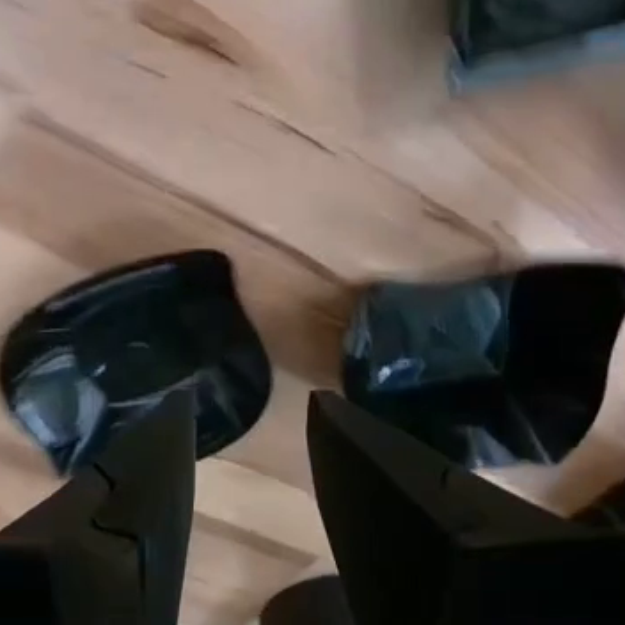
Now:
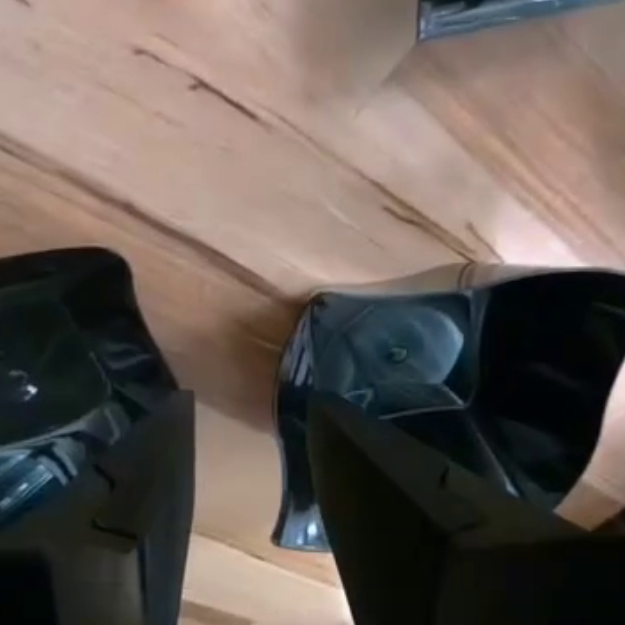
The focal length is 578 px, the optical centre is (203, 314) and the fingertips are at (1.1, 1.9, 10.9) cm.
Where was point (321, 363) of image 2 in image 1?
[376, 339]
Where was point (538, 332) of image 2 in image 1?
[550, 308]
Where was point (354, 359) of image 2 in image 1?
[404, 334]
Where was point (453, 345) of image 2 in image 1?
[482, 318]
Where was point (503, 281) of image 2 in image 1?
[522, 271]
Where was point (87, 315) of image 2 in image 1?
[198, 300]
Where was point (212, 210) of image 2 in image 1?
[293, 218]
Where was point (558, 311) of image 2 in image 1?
[565, 291]
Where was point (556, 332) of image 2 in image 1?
[564, 308]
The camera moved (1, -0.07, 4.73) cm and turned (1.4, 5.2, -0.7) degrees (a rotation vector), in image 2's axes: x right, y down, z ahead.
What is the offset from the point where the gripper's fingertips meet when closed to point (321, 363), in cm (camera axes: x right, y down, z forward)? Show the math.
Same point in image 1: (376, 339)
Lens distortion: small
Without the rotation = (376, 339) rotated by (-1.4, -5.2, 0.7) degrees = (320, 354)
Disparity in y = 354 − 363 = -9 px, too small to triangulate
Depth by eye ≈ 14.7 cm
Right of the camera = (x − centre x) × depth / focal length = (321 − 203) × 14.7 / 578 = 3.0 cm
Down from the camera = (y − centre y) × depth / focal length = (363 − 314) × 14.7 / 578 = 1.2 cm
From the fingertips = (right, down, depth) − fingertips = (3.0, 1.2, 14.7) − (1.1, 1.9, 10.9) = (1.9, -0.7, 3.8) cm
Between the fingers? no
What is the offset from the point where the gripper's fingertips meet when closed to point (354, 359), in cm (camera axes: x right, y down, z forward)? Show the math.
Same point in image 1: (404, 334)
Lens distortion: small, but the shift is too small to rely on once the turn is undone
Depth by eye ≈ 15.0 cm
Right of the camera = (x − centre x) × depth / focal length = (354 − 203) × 15.0 / 578 = 3.9 cm
Down from the camera = (y − centre y) × depth / focal length = (359 − 314) × 15.0 / 578 = 1.2 cm
From the fingertips = (right, down, depth) − fingertips = (3.9, 1.2, 15.0) − (1.1, 1.9, 10.9) = (2.8, -0.7, 4.1) cm
Between the fingers? no
